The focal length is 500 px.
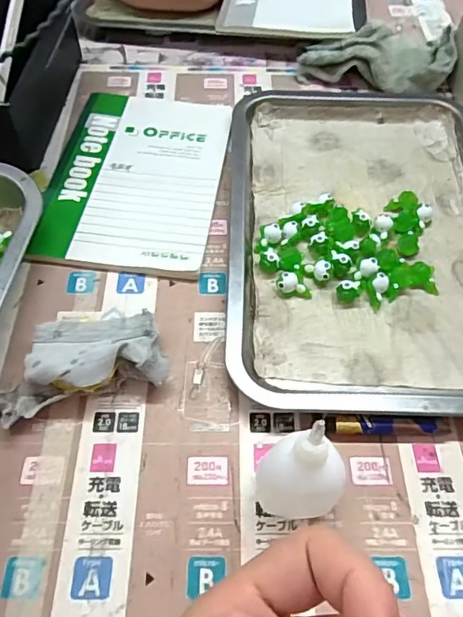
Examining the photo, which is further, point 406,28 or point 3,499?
point 406,28

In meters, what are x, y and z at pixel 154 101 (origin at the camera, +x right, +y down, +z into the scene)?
(-0.075, -0.201, 0.480)

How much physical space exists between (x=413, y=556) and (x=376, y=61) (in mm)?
435

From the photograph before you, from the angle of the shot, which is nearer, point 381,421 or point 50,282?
point 381,421

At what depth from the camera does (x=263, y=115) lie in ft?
1.520

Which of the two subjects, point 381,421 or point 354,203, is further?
point 354,203

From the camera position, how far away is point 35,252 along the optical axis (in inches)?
14.73

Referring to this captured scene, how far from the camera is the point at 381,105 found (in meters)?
0.466

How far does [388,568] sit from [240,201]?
10.39 inches

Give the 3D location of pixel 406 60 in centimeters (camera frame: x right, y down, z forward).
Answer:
(17.6, -25.0, 50.0)

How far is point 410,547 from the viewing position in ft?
0.883

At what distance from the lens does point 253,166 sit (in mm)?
433

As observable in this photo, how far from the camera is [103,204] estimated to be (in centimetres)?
40.1

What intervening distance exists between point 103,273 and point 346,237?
0.186 metres

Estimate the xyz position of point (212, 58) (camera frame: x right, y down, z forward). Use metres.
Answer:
(-0.020, -0.268, 0.531)

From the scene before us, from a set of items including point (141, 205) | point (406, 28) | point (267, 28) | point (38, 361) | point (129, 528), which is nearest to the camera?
point (129, 528)

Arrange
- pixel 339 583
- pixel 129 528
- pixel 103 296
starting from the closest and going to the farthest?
pixel 339 583
pixel 129 528
pixel 103 296

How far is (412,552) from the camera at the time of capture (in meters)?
0.268

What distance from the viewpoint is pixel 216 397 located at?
0.315m

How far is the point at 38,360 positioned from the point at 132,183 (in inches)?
7.22

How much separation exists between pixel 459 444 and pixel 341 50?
0.379 metres

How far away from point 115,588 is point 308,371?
0.545 feet

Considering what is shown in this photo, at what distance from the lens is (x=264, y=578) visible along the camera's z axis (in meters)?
0.144
